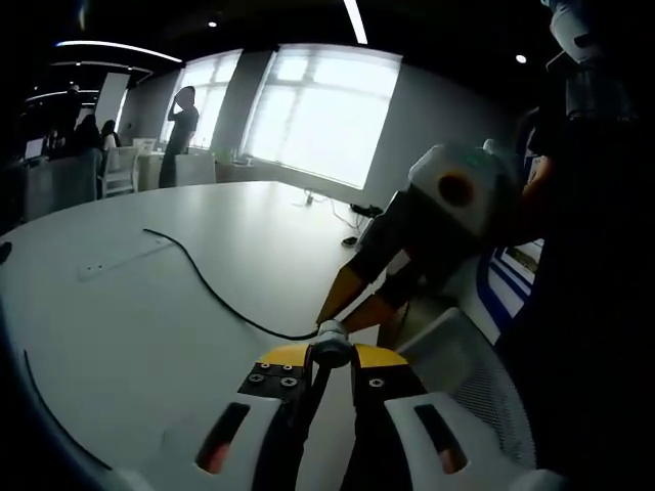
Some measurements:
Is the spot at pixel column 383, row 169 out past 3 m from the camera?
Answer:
no
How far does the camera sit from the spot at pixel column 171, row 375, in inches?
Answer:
7.7 in
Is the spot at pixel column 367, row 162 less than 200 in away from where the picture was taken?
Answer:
yes
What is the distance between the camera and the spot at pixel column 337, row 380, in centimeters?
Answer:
29.5 cm
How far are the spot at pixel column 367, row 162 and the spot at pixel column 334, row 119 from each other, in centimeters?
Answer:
66.8 cm
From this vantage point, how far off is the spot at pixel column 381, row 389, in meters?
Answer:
0.069 m
